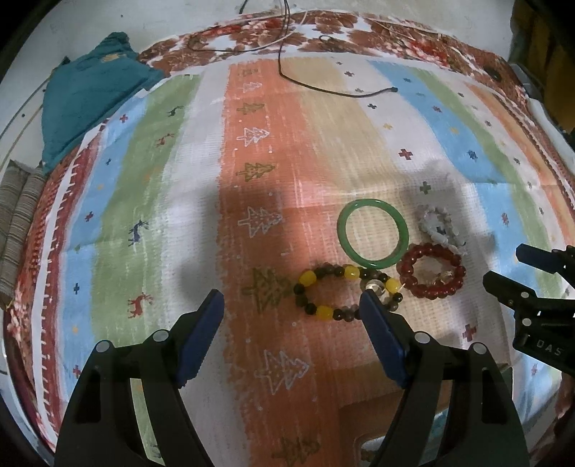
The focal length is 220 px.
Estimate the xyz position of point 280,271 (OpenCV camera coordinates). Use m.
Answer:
(-0.010, 0.030, 0.189)

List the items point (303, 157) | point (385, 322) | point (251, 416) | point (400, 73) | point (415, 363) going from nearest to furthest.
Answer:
point (415, 363), point (385, 322), point (251, 416), point (303, 157), point (400, 73)

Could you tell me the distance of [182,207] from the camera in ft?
0.709

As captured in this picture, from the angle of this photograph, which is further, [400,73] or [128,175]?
[400,73]

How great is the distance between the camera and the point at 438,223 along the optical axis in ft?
0.670

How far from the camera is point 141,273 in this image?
18.9 cm

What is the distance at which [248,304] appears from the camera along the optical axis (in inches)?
6.91

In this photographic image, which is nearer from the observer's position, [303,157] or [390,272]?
[390,272]

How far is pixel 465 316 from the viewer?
0.532 feet

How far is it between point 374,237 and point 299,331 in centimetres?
11.1

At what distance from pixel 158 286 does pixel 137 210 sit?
0.104m

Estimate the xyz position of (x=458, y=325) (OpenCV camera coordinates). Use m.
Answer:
(0.166, 0.088, 0.160)

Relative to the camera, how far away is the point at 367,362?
15.5 centimetres

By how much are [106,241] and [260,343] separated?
0.227 metres

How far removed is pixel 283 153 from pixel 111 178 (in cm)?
27.1

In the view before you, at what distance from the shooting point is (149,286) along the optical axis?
184 mm

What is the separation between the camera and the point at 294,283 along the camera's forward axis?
7.27 inches
